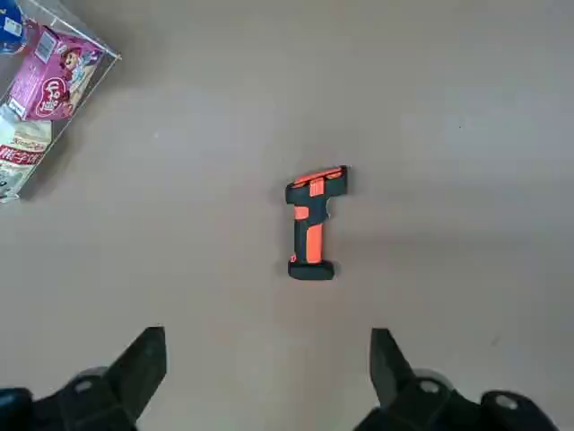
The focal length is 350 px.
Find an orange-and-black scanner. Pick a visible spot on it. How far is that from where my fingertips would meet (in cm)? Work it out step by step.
Where the fingertips would meet: at (270, 333), depth: about 15.6 cm
Orange-and-black scanner: at (313, 224), depth: about 56.8 cm
Forward = object depth - fingertip depth = 56.8 - 15.6 = 41.2 cm
Right of the fingertips: about 4.9 cm
Down from the fingertips: about -4.3 cm
Total distance = sqrt(forward^2 + right^2 + down^2) = sqrt(41.2^2 + 4.9^2 + (-4.3)^2) = 41.7 cm
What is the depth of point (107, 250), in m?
0.631
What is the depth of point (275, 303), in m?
0.639
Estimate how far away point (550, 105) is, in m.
0.564
